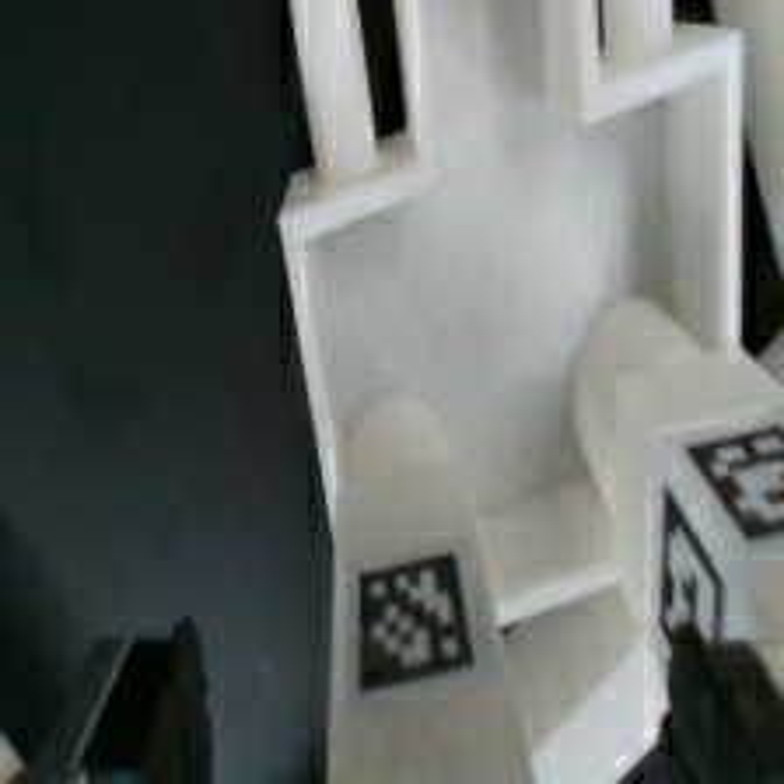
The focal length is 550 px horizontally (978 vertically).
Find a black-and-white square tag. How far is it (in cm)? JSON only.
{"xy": [411, 617], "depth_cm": 10.2}
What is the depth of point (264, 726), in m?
0.181
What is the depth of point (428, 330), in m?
0.155
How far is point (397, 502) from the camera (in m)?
0.124
